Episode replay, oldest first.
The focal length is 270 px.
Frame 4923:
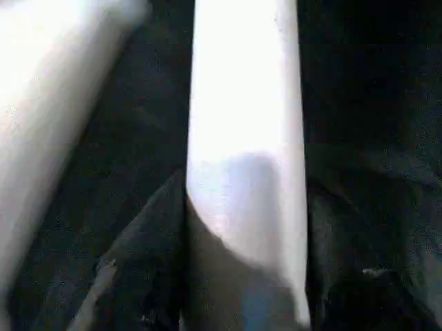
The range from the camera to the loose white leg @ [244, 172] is eight centimetres.
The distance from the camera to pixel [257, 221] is eight centimetres.
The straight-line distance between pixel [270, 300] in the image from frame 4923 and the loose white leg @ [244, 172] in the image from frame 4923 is four centimetres.
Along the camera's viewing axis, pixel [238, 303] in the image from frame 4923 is eight centimetres out.
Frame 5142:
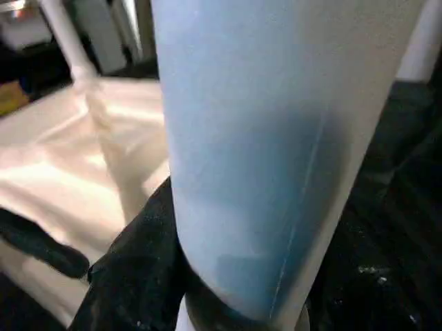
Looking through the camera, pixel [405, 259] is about nineteen centimetres away.
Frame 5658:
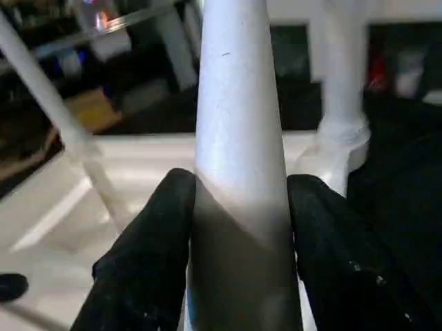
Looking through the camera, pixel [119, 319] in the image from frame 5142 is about five centimetres away.
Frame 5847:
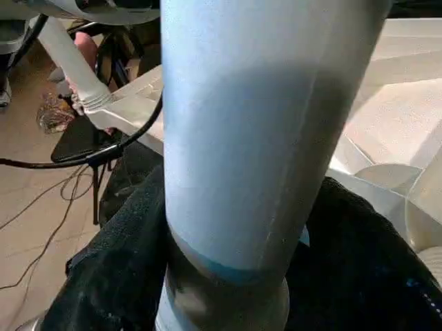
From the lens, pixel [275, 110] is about five centimetres away.
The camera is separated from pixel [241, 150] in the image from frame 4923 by eight centimetres.
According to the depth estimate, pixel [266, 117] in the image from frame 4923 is nine centimetres from the camera.
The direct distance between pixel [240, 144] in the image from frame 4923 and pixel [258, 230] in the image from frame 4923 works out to three centimetres.
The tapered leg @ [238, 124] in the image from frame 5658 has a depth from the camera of ten centimetres.
